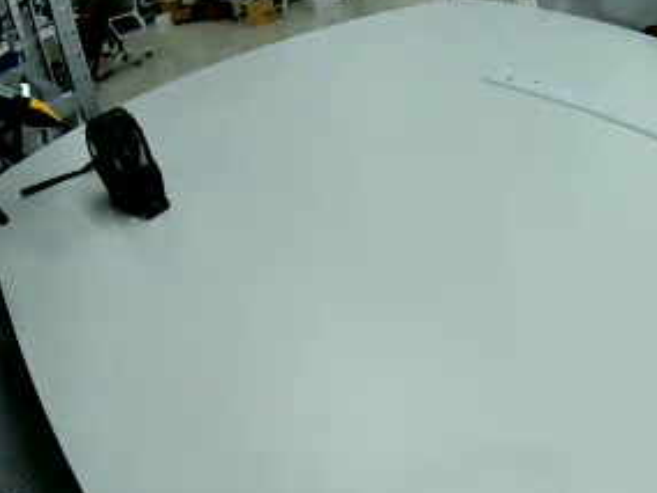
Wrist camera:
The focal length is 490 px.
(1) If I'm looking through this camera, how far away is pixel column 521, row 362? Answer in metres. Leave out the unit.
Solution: 0.236
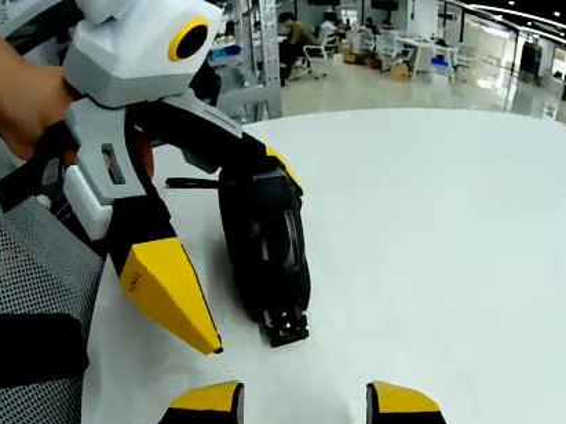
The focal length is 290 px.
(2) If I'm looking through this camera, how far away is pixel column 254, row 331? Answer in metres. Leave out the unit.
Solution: 0.179
